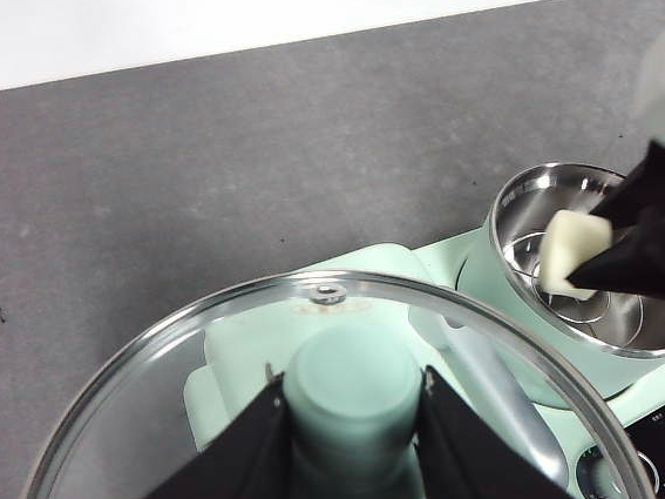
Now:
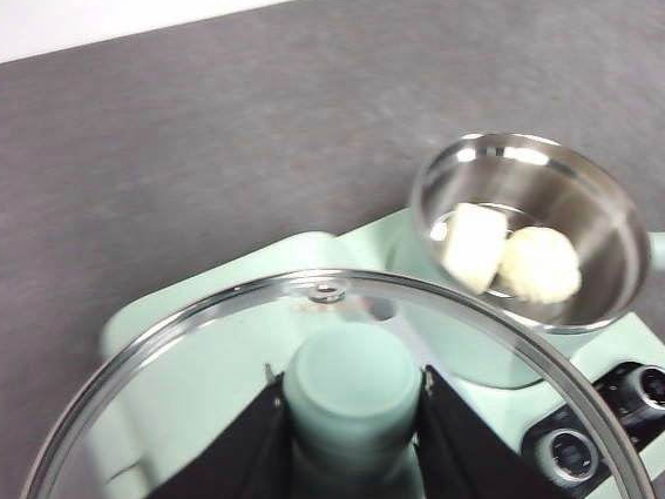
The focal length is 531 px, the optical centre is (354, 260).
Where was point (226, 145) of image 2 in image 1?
[304, 160]
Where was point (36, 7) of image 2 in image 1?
[142, 23]
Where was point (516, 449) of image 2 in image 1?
[577, 466]
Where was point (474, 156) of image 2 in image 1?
[550, 184]
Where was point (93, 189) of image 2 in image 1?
[183, 192]
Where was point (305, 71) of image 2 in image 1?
[379, 95]
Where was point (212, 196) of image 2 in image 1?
[290, 206]
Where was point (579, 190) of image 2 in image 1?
hidden
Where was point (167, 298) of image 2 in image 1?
hidden
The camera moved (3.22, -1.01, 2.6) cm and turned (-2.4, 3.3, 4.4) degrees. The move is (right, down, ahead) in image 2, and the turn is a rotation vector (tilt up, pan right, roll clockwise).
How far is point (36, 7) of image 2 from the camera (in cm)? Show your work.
Match in image 1: (142, 23)
Lens distortion: small
Without the rotation = (142, 23) rotated by (2.4, -3.3, -4.4) degrees = (82, 8)
Disparity in x = 82 - 36 = 46 px
Pixels from centre = 82 - 354 = -272 px
Depth = (focal length * move right - pixels from centre * move ahead) / disparity = (531 * 3.22 - (-272) * 2.6) / 46 = (1709.82 - (-707.2)) / 46 = 2417.02 / 46 = 52.5 cm
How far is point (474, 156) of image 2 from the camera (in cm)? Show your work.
Match in image 1: (550, 184)
Lens distortion: small
Without the rotation = (550, 184) rotated by (2.4, -3.3, -4.4) degrees = (510, 149)
Disparity in x = 510 - 474 = 36 px
Pixels from centre = 510 - 354 = 156 px
Depth = (focal length * move right - pixels from centre * move ahead) / disparity = (531 * 3.22 - 156 * 2.6) / 36 = (1709.82 - 405.6) / 36 = 1304.22 / 36 = 36.2 cm
